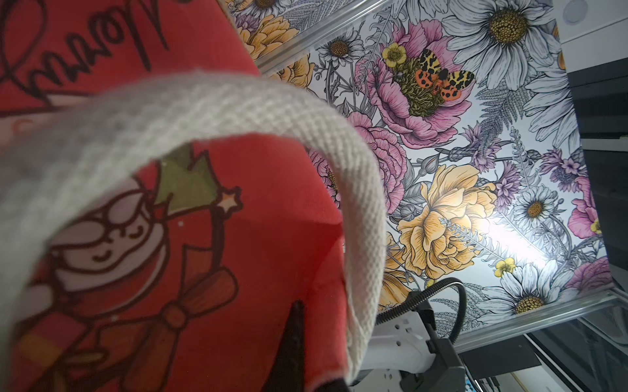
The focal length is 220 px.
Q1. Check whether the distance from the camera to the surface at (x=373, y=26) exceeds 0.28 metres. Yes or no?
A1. yes

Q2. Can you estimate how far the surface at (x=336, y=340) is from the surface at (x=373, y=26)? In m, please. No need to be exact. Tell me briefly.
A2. 0.72 metres

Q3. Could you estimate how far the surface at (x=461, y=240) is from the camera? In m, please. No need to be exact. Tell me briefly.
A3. 0.71 metres or so.

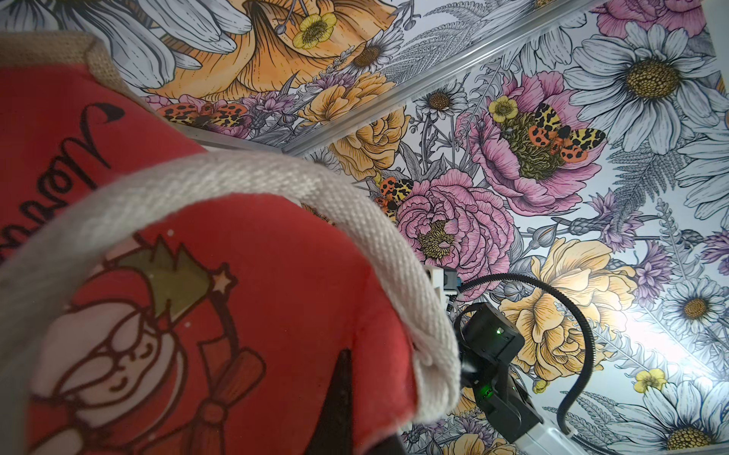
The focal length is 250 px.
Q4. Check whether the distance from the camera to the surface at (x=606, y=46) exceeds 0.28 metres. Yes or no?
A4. yes

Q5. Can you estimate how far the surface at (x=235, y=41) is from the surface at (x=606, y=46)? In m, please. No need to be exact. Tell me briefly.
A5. 0.76 metres

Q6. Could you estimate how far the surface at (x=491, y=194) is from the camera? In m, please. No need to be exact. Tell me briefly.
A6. 0.66 metres or so.

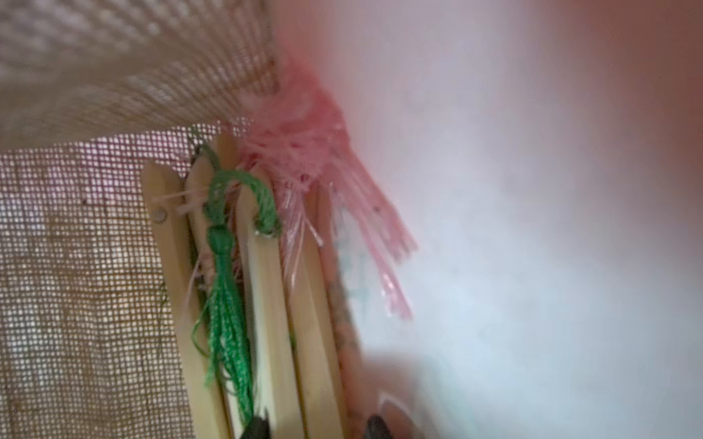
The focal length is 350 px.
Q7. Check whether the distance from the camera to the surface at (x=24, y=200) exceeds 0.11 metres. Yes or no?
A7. yes

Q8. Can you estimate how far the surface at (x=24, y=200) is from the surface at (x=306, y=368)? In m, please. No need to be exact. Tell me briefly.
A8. 0.15 metres

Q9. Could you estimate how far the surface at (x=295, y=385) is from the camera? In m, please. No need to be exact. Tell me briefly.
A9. 0.09 metres or so.

